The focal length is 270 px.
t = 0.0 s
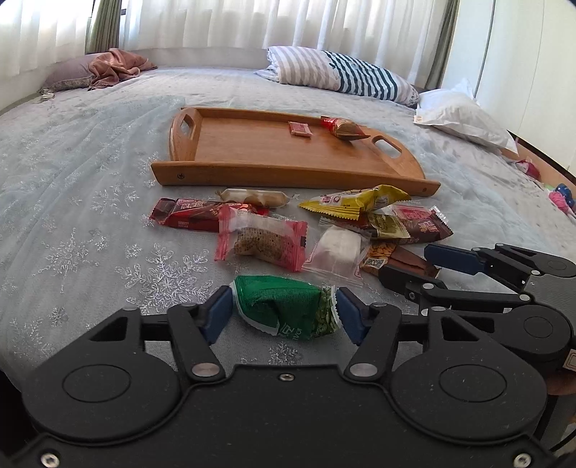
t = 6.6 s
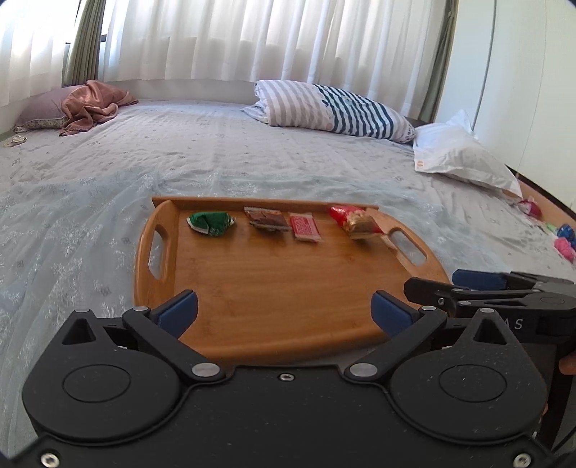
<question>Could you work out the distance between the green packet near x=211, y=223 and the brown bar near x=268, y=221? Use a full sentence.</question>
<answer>The green packet near x=211, y=223 and the brown bar near x=268, y=221 are 2.9 inches apart.</answer>
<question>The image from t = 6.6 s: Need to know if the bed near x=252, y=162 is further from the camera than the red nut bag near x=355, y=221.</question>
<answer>Yes</answer>
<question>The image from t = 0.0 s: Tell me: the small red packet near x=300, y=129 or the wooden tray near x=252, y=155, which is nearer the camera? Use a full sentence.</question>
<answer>Looking at the small red packet near x=300, y=129 and the wooden tray near x=252, y=155, the camera sits closer to the wooden tray.</answer>
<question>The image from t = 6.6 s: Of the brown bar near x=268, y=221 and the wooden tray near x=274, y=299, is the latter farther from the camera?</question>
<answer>No</answer>
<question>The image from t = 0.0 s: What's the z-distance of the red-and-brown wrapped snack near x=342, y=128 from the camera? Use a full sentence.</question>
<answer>In camera coordinates, the red-and-brown wrapped snack near x=342, y=128 has a depth of 16.9 inches.</answer>
